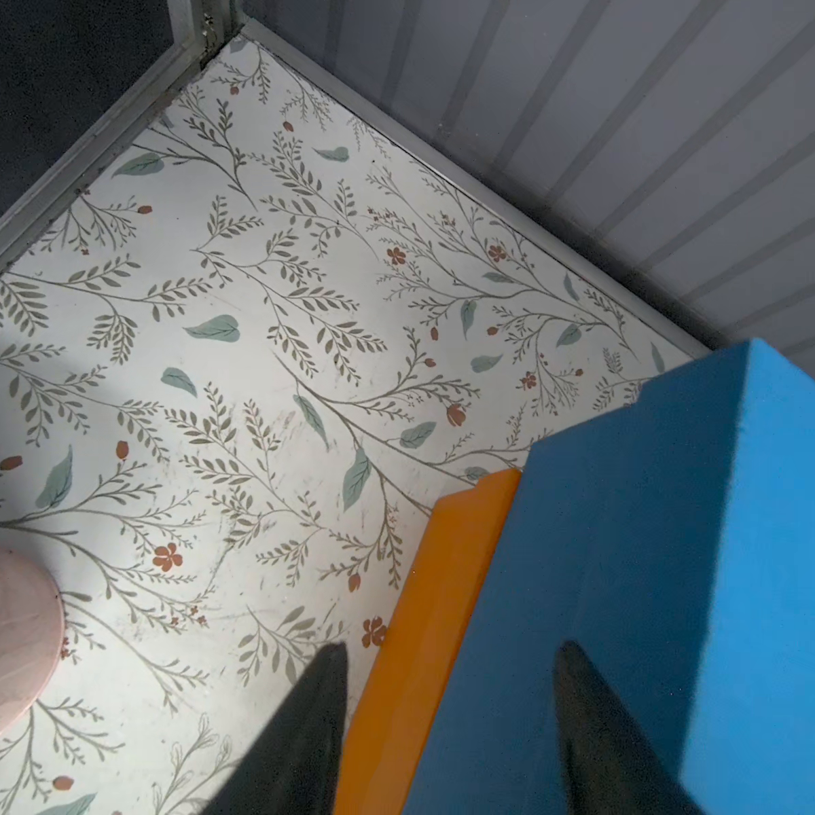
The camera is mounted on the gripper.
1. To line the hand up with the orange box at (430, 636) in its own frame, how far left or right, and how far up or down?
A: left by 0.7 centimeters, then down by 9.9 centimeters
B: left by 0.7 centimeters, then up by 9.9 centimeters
A
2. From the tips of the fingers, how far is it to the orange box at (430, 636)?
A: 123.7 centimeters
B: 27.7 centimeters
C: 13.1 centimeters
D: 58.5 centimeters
C
